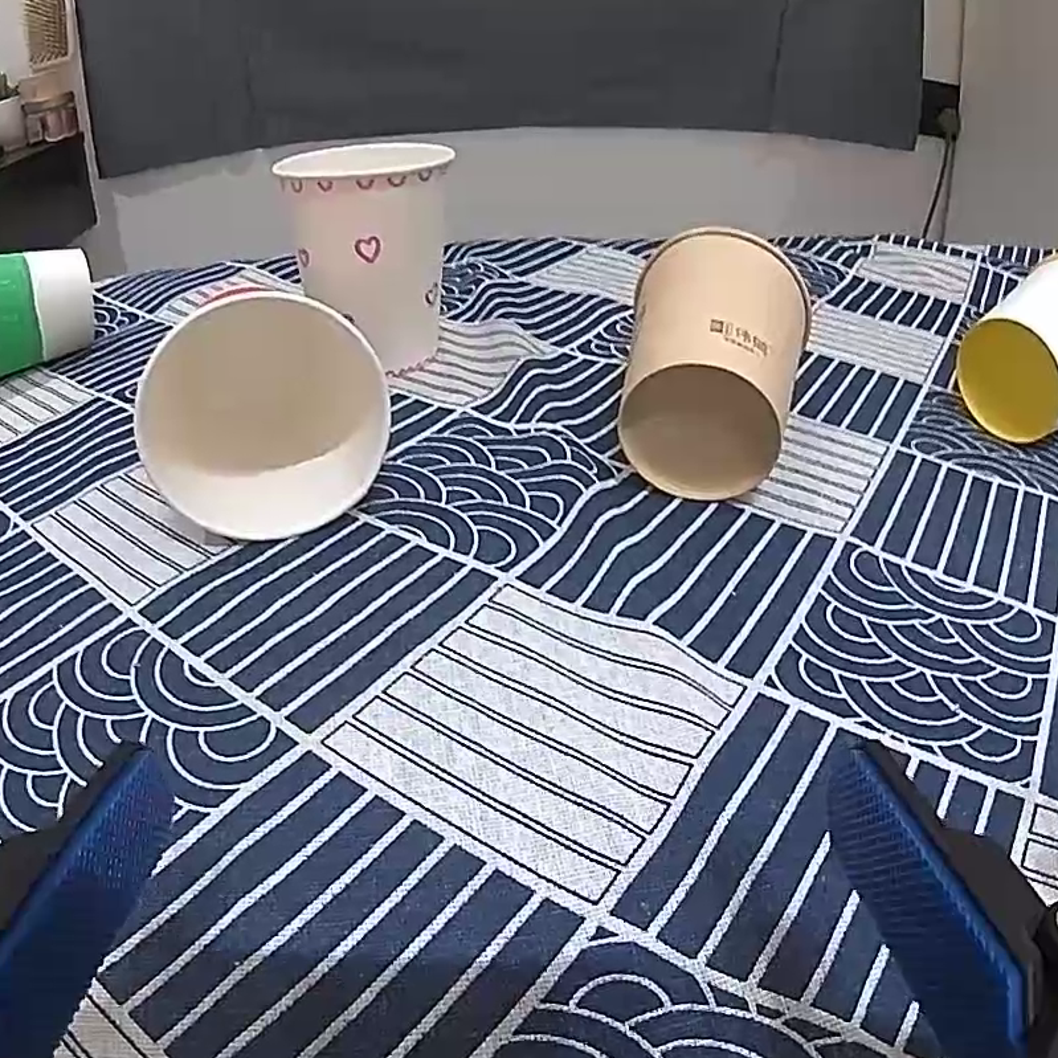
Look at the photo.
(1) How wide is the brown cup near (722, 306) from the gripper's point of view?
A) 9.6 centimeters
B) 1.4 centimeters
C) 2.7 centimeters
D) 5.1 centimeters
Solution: D
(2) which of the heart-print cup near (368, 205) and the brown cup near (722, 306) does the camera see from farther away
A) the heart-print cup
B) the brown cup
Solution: A
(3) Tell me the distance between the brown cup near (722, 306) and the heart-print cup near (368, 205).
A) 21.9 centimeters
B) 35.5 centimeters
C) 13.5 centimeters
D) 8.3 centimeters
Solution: C
